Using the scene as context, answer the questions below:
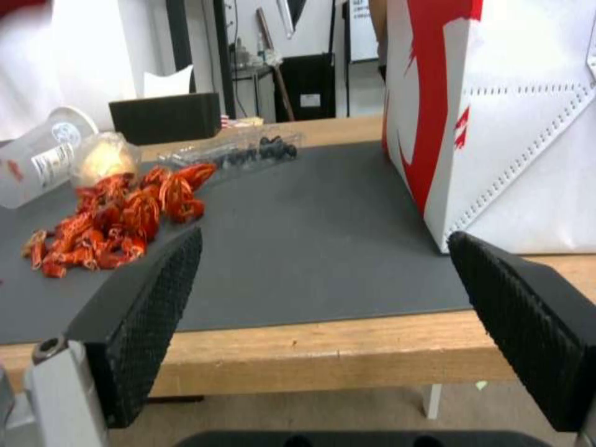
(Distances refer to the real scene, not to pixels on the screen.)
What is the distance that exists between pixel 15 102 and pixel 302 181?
872mm

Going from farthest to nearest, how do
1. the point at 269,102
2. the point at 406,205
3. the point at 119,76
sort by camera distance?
the point at 269,102, the point at 119,76, the point at 406,205

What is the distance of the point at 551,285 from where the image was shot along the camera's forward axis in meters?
0.084

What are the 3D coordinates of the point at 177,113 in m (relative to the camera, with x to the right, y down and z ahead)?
(-0.284, -0.198, 0.706)

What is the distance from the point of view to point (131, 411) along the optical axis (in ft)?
0.247

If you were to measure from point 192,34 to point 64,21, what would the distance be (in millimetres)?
382

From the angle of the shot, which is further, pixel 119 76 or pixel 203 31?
pixel 203 31

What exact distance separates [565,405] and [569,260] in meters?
0.215

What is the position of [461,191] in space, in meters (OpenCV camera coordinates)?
(0.122, -0.020, 0.228)

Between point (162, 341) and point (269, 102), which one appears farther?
point (269, 102)

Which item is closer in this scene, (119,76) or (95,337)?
(95,337)

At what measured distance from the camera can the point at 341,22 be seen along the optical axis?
2741 millimetres

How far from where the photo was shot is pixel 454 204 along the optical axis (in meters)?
0.232

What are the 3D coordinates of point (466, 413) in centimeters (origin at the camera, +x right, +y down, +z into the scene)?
(57.8, 48.1, 104.9)

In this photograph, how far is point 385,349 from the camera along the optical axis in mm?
178

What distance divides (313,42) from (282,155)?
8.241 ft

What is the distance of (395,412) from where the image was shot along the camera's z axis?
1.076 meters

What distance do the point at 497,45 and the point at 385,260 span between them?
5.34 inches

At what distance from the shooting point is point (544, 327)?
7.7 cm

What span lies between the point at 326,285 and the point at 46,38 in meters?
0.920

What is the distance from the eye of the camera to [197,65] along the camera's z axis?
41.92 inches

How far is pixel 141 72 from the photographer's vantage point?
2.693ft

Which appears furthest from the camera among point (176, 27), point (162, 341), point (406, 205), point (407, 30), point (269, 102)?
point (269, 102)
